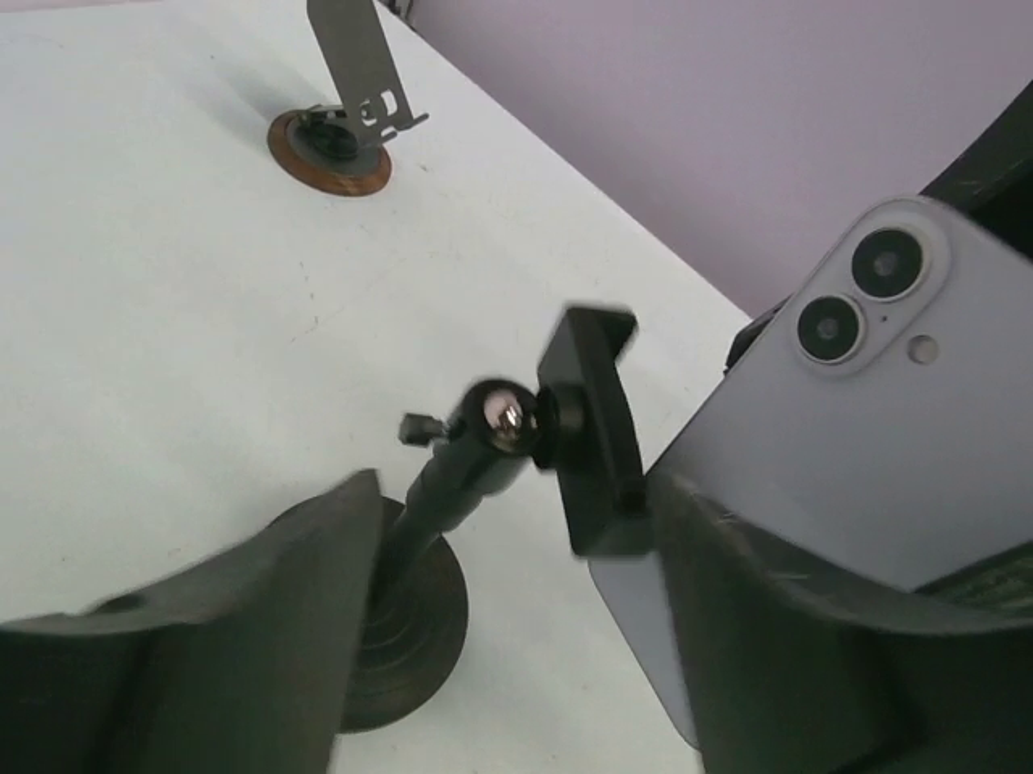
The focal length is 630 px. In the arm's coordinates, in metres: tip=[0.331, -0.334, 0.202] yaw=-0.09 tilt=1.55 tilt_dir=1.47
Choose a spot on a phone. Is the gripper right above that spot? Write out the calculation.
Phone: at (865, 434)
Spot straight below the gripper: (333, 670)
Gap right in the image ≈ 0.058 m
Gap up in the image ≈ -0.005 m (measured parallel to the ground, though from here the point appears above the landing spot)
Image right, in the arm's axes = (cos(yaw), sin(yaw)) = (cos(-0.09), sin(-0.09)) = (0.996, -0.090)
Image up, in the arm's axes = (-sin(yaw), cos(yaw)) = (0.090, 0.996)
Move = gap right × image right + gap up × image up = 0.058 × (0.996, -0.090) + (-0.005) × (0.090, 0.996) = (0.057, -0.010) m
New position = tip + move = (0.331, -0.334) + (0.057, -0.010) = (0.388, -0.344) m
Length of the move = √(0.057² + (-0.010)²) = 0.058 m
Lined up (within 0.02 m)? 0.058 ≥ 0.02, so no
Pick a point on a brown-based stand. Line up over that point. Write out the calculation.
Brown-based stand: at (357, 170)
Spot straight below the gripper: (333, 670)
Gap right in the image ≈ -0.049 m (measured parallel to the ground, though from here the point appears right of the landing spot)
Gap up in the image ≈ 0.352 m
Image right, in the arm's axes = (cos(yaw), sin(yaw)) = (cos(-0.09), sin(-0.09)) = (0.996, -0.090)
Image up, in the arm's axes = (-sin(yaw), cos(yaw)) = (0.090, 0.996)
Move = gap right × image right + gap up × image up = -0.049 × (0.996, -0.090) + 0.352 × (0.090, 0.996) = (-0.017, 0.355) m
New position = tip + move = (0.331, -0.334) + (-0.017, 0.355) = (0.314, 0.021) m
Length of the move = √((-0.017)² + 0.355²) = 0.355 m
Already lined up (within 0.02 m)? 0.355 ≥ 0.02, so no
